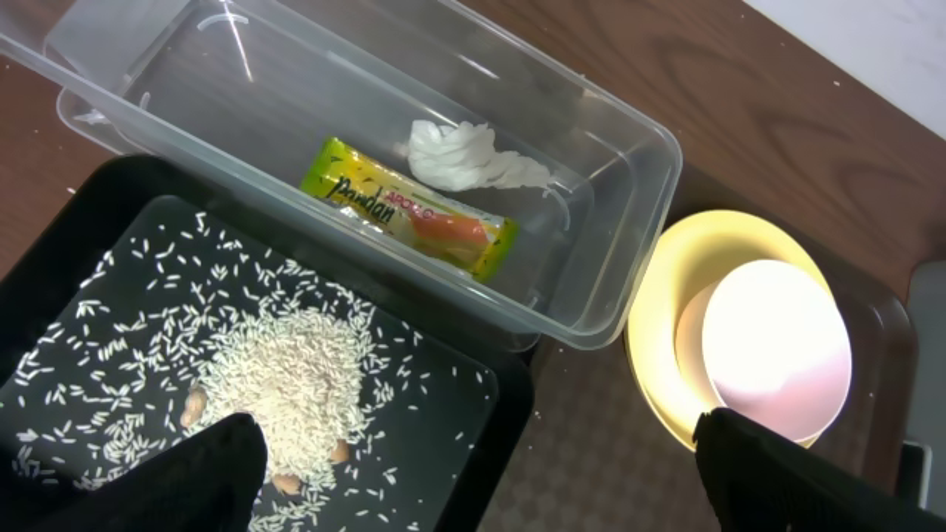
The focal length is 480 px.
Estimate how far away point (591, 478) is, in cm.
32.0
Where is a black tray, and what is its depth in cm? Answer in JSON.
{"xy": [139, 194], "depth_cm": 28.0}
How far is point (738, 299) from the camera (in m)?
0.339
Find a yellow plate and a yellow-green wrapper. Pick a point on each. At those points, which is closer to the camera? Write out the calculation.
Yellow plate: pixel (720, 238), depth ≈ 36.7 cm
Yellow-green wrapper: pixel (461, 235), depth ≈ 31.0 cm
Compare the depths: 31.0 < 36.7
Closer: yellow-green wrapper
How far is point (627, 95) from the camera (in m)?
0.389
